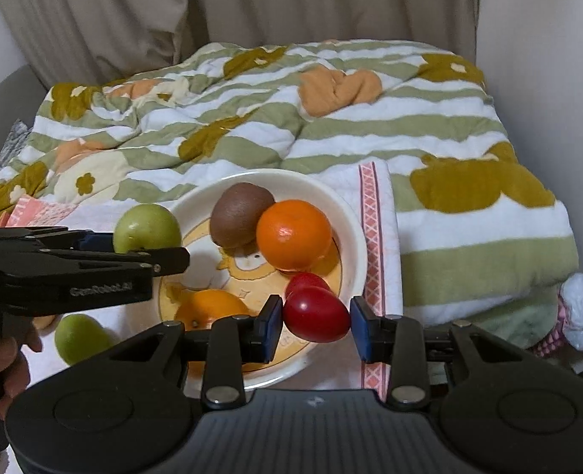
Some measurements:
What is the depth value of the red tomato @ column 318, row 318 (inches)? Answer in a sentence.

The z-distance from the camera to the red tomato @ column 318, row 318 is 5.2 in.

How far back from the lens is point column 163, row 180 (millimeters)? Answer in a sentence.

The z-distance from the camera to point column 163, row 180 is 691 mm.

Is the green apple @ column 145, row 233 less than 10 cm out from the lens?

no

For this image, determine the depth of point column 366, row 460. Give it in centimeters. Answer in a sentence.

The distance from the camera to point column 366, row 460 is 4.0 cm.

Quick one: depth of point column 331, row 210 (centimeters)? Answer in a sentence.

In camera coordinates, point column 331, row 210 has a depth of 25.7 cm.

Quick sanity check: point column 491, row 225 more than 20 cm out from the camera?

yes

